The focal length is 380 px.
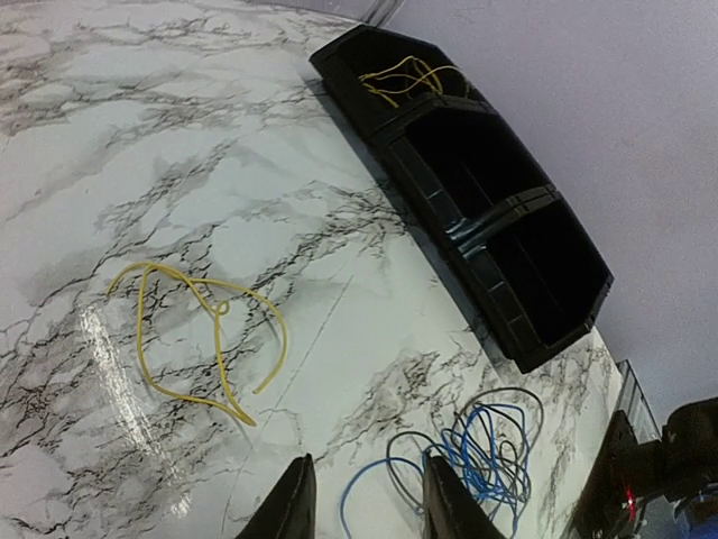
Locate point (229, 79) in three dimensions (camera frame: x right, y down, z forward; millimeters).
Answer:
(-127, -183, 303)

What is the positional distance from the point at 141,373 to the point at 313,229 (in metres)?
0.155

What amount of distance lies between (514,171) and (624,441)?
0.362 metres

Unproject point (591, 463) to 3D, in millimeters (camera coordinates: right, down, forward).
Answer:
(241, 198, 323)

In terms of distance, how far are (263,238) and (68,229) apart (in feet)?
0.417

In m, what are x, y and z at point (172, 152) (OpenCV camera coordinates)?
(-0.138, -0.089, 0.236)

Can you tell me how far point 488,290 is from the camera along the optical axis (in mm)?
294

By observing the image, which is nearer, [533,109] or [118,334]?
[118,334]

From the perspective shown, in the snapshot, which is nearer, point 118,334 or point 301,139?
point 118,334

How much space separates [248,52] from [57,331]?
32.9 cm

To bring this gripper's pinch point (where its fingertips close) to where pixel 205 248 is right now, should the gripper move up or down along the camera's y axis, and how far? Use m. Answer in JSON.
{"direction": "up", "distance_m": 0.071}

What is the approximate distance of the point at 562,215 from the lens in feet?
1.240

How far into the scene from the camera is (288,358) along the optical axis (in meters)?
0.215

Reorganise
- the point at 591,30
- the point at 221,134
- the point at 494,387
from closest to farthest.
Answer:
the point at 221,134, the point at 494,387, the point at 591,30

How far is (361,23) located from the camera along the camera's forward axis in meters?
0.546

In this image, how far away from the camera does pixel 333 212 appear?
0.955 ft

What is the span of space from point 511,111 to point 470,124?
0.598 ft

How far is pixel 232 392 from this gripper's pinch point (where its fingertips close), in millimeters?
120

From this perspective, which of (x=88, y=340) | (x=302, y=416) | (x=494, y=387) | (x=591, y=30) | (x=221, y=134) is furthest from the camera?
(x=591, y=30)

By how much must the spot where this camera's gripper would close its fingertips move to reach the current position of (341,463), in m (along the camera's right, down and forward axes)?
(-0.015, 0.054, 0.107)

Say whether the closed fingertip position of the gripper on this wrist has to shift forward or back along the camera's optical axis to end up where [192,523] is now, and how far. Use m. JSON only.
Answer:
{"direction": "forward", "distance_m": 0.050}

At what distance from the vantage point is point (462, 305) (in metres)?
0.320

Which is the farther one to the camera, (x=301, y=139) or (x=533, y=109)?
(x=533, y=109)

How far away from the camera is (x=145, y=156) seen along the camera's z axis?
0.222m

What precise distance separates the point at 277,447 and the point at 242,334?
67 millimetres

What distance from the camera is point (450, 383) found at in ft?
0.891

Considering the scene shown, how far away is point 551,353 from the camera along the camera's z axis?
0.276 m
